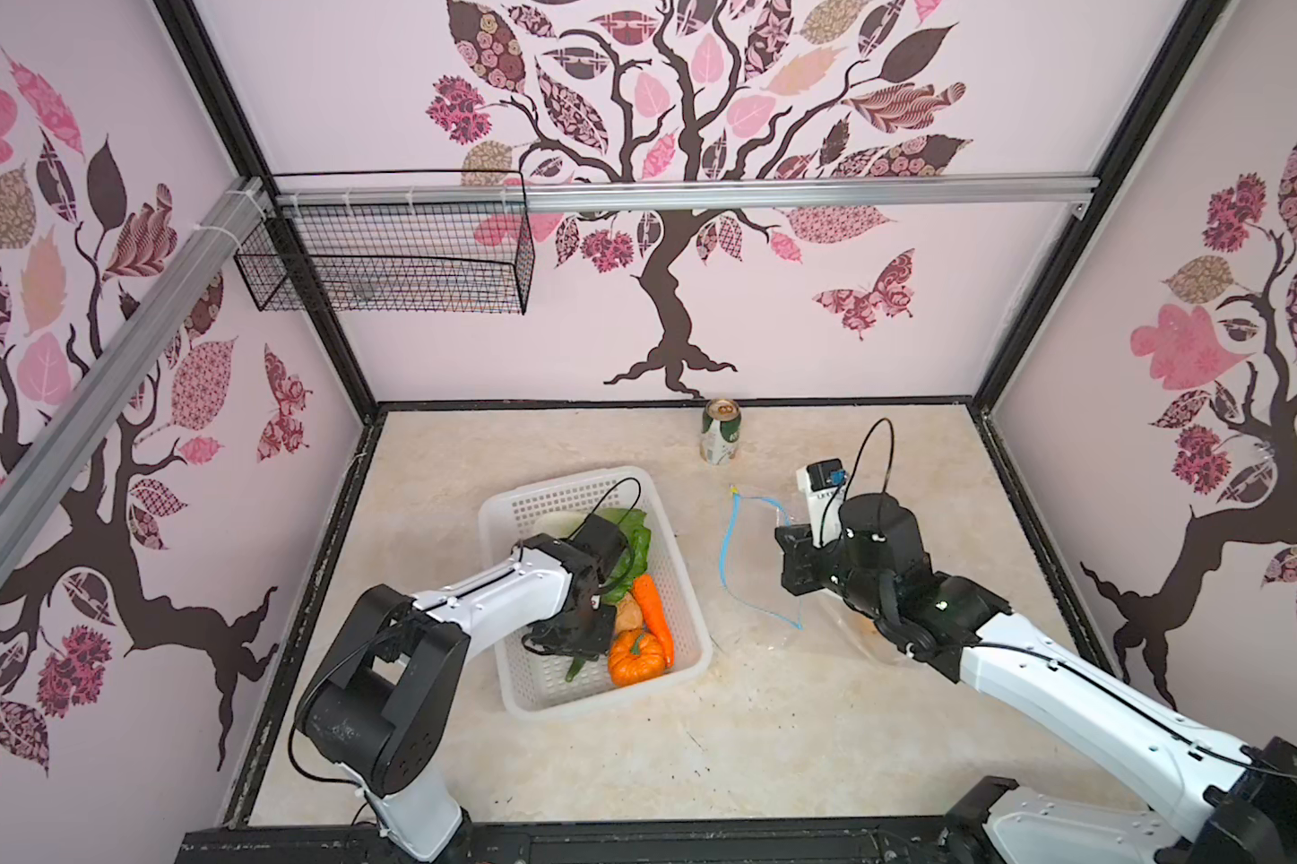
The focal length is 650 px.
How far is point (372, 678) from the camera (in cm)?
50.1
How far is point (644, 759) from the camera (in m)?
0.840
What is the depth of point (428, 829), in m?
0.614
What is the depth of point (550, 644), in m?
0.821
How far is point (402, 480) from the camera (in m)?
1.132
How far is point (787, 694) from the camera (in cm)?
89.2
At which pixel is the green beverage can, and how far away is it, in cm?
(720, 430), 106.7 cm
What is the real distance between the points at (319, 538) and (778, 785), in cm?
83.6
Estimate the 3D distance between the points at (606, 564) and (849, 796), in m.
0.424
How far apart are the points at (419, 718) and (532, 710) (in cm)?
32.8
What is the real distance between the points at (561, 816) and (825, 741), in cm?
35.1
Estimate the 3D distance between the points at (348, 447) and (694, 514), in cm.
66.9
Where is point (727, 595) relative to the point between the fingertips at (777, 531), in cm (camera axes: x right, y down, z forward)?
-6.1, 8.2, 1.3
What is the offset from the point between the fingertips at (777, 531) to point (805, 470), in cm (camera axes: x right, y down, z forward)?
1.2, -7.8, -9.6
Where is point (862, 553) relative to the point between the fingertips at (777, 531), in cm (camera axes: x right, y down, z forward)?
4.2, 0.0, -20.0
